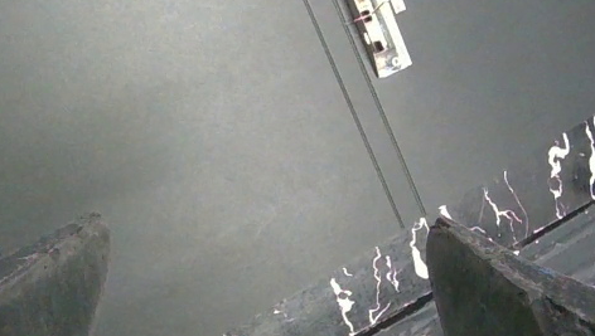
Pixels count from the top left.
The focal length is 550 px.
pixel (183,269) distance from lens (metres): 0.340
real distance pixel (463,235) to pixel (40,198) (metres): 0.262
pixel (542,237) distance to camera (metres): 0.442
pixel (40,198) camera distance (metres): 0.309
depth diff pixel (58,107) - pixel (463,235) (metres): 0.184
pixel (369,220) depth from viewpoint (metres): 0.383
distance between pixel (183,269) and pixel (58,107) (metres): 0.123
sensor-to-pixel (150,28) distance (metres): 0.323
